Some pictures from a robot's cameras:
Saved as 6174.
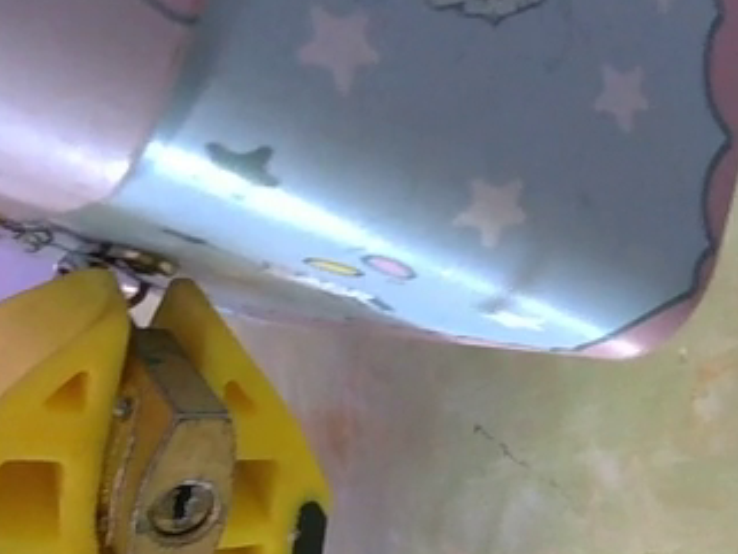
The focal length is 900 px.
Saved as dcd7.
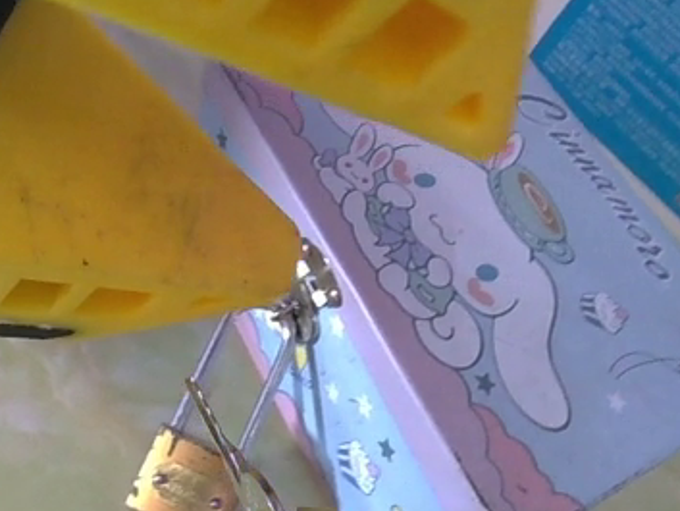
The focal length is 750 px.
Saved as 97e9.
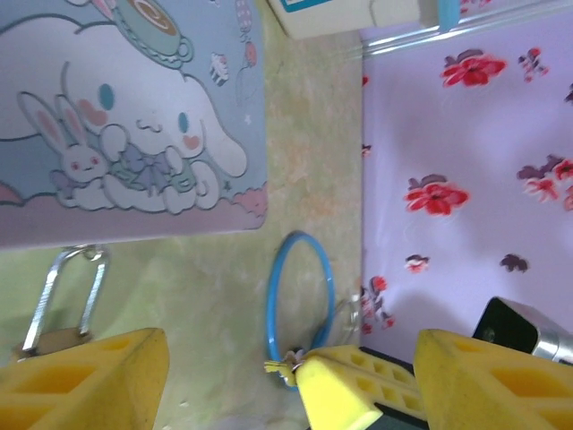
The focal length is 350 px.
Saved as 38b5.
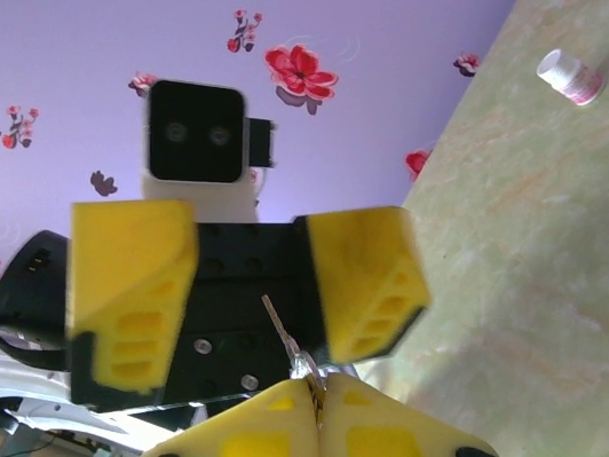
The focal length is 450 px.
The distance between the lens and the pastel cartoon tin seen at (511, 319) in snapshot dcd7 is 0.219 m.
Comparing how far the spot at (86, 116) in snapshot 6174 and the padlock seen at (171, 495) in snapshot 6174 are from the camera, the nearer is the spot at (86, 116) in snapshot 6174.
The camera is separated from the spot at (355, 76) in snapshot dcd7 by 0.069 m.
